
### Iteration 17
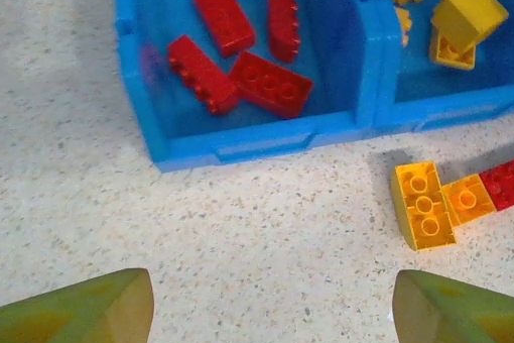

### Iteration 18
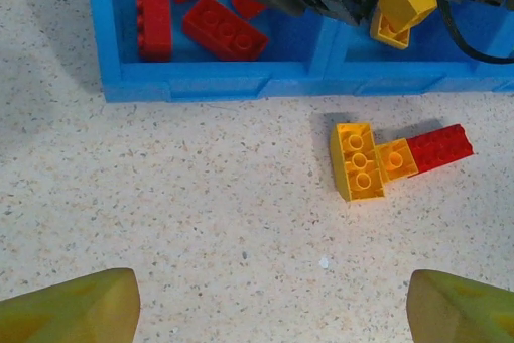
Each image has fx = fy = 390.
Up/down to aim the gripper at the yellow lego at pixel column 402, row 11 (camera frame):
up
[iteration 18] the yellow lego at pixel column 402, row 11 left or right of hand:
right
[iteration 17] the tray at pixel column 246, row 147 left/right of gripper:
left
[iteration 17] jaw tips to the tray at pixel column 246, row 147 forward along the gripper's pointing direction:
174 mm
